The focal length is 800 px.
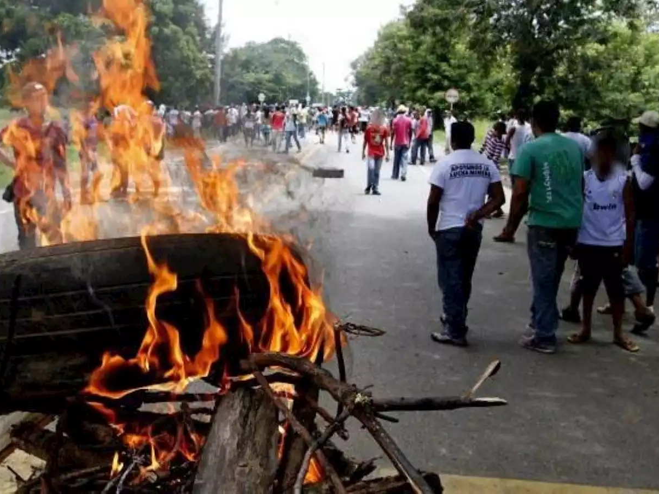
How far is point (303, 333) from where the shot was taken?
3122 millimetres

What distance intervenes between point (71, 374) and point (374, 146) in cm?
1410

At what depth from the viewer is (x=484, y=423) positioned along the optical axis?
5.03 m

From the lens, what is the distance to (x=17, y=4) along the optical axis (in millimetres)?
10686

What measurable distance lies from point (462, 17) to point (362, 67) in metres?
65.4

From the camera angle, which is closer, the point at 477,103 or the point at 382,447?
the point at 382,447

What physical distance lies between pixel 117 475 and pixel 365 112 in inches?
1256

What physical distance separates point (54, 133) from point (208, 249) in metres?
4.29

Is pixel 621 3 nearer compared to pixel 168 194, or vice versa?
pixel 168 194

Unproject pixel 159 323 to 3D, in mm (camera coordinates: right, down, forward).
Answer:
(-595, 270, 2801)

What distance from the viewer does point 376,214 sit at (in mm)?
14525

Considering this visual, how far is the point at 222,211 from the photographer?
3.63 metres

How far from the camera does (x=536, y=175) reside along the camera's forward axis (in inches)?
245

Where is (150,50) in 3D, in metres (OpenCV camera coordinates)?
(-1.05, -1.16, 4.70)

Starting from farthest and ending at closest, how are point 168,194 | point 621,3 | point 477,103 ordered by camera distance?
point 477,103 → point 621,3 → point 168,194

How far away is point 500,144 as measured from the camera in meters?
14.9

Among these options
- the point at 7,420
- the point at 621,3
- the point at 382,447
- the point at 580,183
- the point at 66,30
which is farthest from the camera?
the point at 621,3

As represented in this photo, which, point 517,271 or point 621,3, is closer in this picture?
point 517,271

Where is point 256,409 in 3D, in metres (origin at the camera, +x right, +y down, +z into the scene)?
(-0.25, 0.56, 2.73)

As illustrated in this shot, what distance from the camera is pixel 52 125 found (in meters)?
6.67

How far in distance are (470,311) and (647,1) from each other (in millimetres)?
7455

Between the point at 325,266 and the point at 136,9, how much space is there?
1.92 metres

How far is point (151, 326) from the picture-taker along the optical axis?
2.79 m
